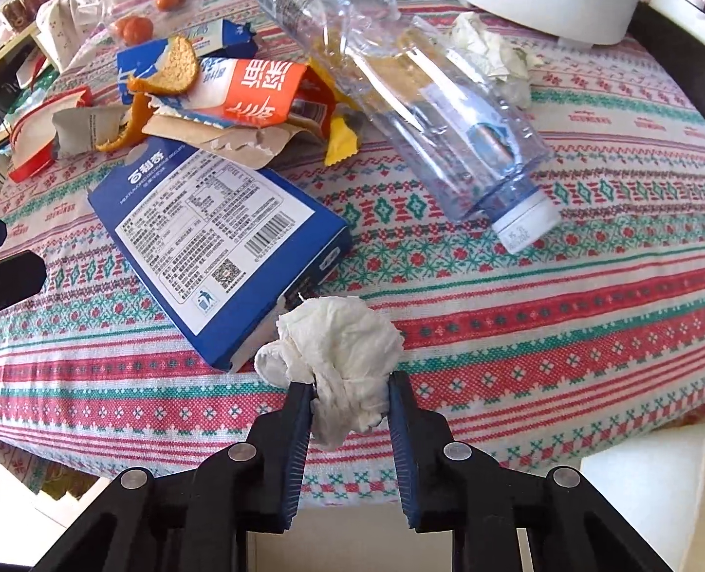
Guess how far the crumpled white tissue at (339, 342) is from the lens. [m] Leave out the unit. 0.097
